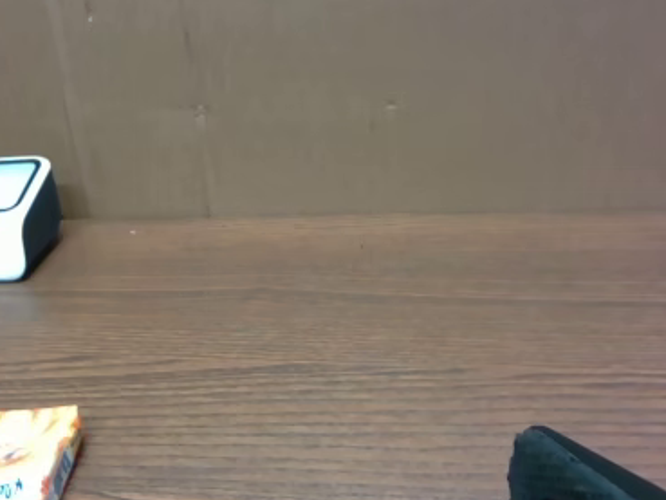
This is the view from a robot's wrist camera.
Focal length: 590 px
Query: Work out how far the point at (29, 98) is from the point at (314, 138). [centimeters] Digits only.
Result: 31.6
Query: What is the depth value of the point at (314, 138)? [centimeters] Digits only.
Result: 60.4
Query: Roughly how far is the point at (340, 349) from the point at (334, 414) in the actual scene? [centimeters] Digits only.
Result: 6.6
